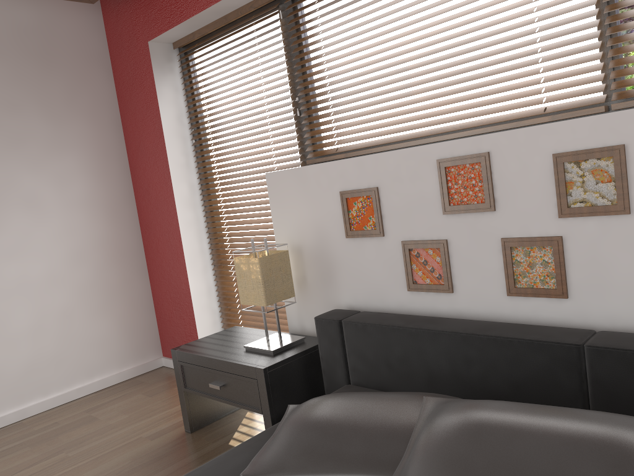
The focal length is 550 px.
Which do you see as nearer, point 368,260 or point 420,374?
point 420,374

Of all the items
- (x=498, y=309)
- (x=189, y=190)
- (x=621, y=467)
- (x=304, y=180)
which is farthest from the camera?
(x=189, y=190)

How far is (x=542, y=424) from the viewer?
119cm

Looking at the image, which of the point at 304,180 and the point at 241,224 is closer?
the point at 304,180

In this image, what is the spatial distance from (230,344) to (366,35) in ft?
5.15

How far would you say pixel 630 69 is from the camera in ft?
5.79

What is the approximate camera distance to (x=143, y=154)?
141 inches

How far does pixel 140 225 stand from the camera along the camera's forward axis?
3.78 m

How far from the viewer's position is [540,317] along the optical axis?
5.96 ft

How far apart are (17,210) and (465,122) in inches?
102

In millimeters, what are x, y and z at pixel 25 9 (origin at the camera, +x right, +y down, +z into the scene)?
(-1754, -1371, 3299)

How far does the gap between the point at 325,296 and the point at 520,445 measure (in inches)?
55.1

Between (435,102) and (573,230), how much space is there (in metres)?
0.85

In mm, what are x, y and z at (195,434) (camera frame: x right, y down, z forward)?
(-592, 953, 2670)

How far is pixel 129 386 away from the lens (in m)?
3.53

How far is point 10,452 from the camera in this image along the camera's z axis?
2.77m

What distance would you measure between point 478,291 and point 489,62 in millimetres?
865

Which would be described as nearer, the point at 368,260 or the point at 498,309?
the point at 498,309

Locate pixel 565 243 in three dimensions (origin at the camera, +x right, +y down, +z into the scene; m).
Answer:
(0.78, 0.02, 1.72)

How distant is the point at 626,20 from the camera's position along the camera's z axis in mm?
1795

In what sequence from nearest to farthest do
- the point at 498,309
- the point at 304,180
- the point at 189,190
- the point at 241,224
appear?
the point at 498,309, the point at 304,180, the point at 241,224, the point at 189,190

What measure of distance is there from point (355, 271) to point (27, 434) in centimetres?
206

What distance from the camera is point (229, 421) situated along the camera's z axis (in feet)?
9.08
